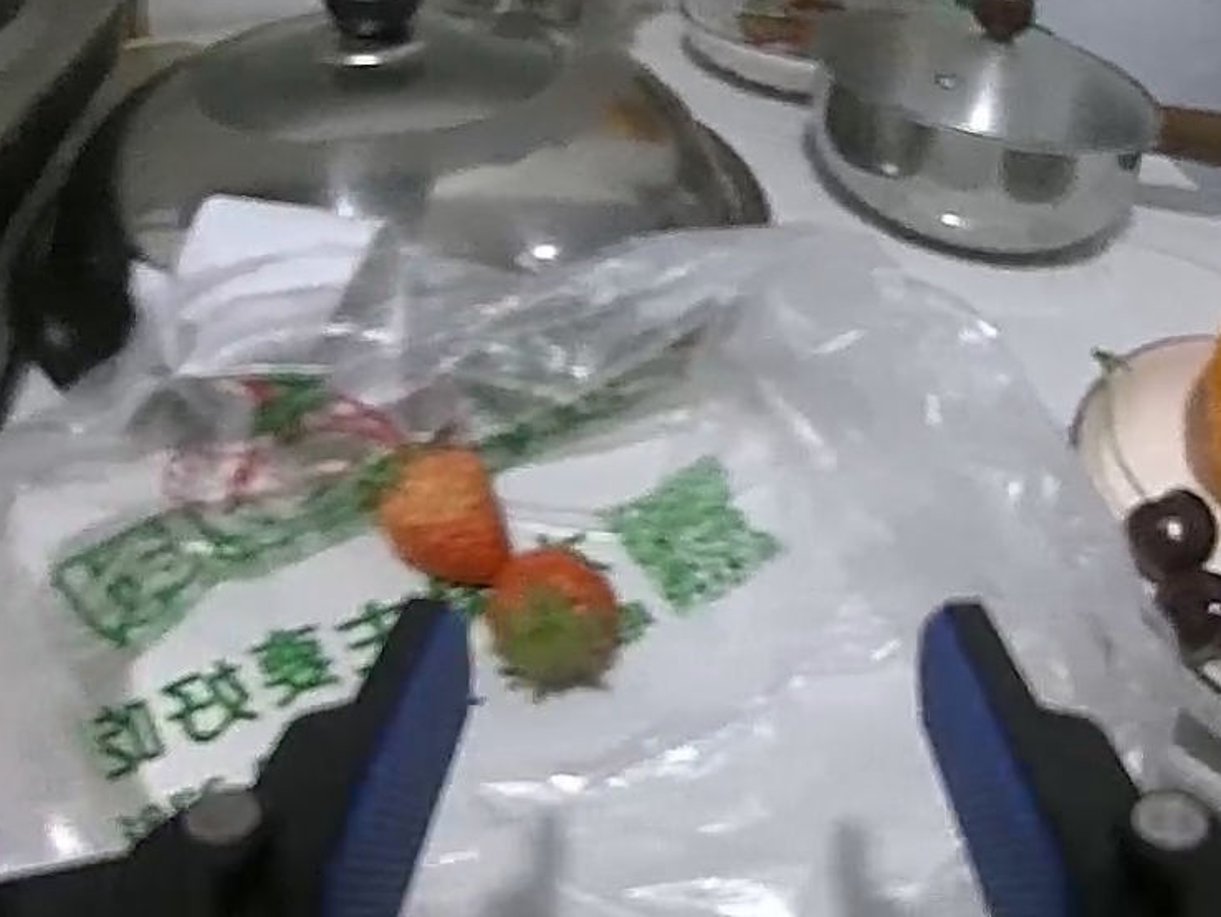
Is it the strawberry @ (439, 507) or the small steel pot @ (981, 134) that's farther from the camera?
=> The small steel pot.
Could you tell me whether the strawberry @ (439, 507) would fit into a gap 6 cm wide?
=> Yep.
